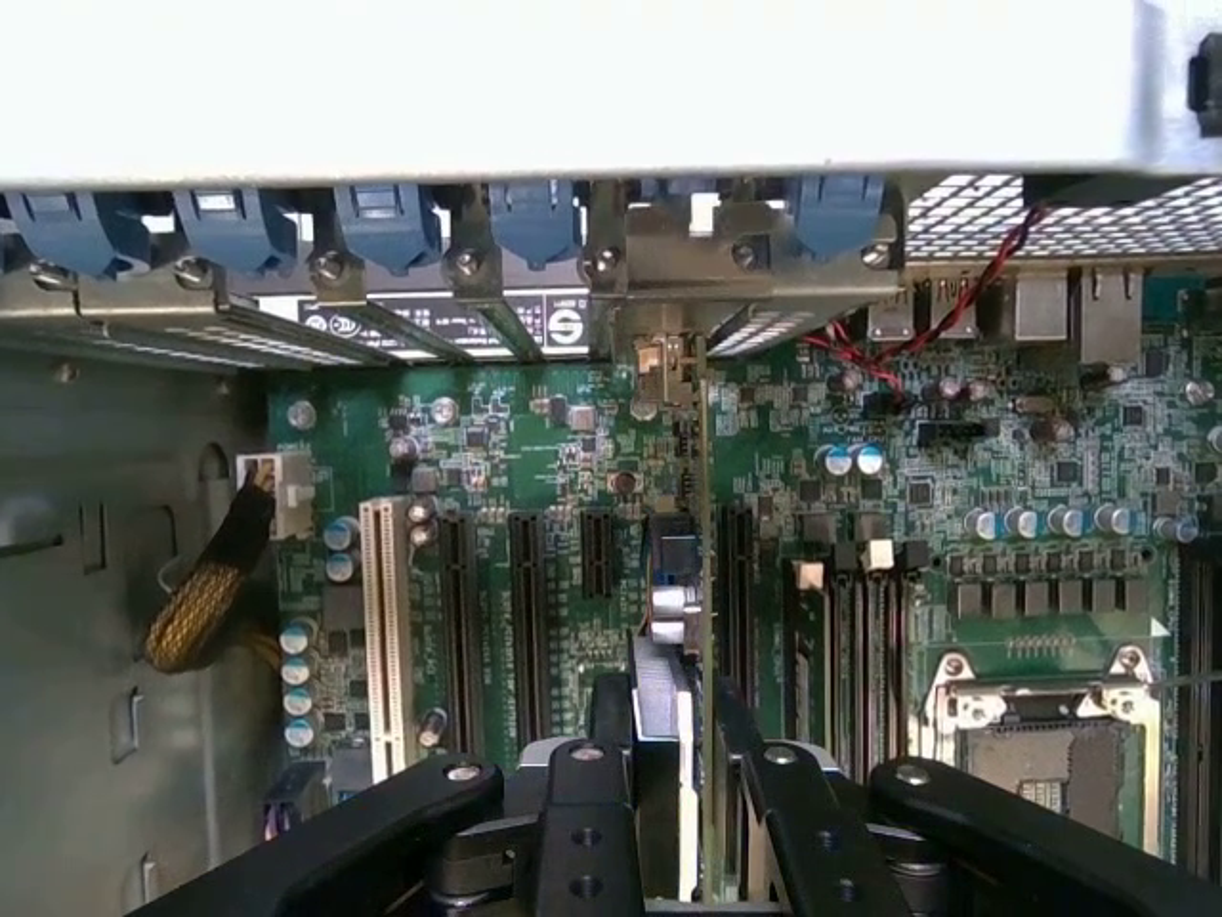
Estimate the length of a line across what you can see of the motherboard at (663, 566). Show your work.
True size ≈ 27.5 cm
Edges: (277, 566), (1179, 566)
Size in the image = 1179 - 277 = 902 px
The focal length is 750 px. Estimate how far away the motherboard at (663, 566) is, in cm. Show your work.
Distance = focal length × true size / size in the image = 750 × 27.5 / 902 = 22.9 cm
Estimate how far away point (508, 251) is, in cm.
11.0
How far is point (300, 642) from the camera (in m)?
0.216
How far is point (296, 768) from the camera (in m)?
0.221
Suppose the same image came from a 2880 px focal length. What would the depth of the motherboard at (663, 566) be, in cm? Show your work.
Distance = focal length × true size / size in the image = 2880 × 27.5 / 902 = 87.8 cm
